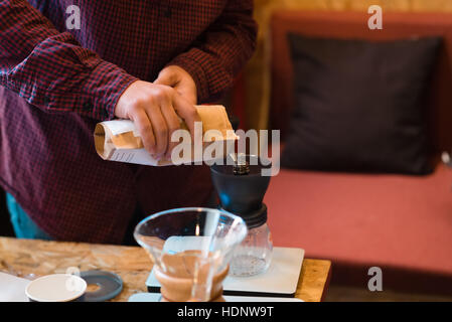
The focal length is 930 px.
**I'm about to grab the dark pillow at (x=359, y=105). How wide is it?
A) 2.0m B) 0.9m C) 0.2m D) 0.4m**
D

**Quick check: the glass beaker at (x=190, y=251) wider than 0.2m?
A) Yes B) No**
B

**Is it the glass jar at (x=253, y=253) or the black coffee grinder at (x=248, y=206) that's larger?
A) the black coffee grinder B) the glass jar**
A

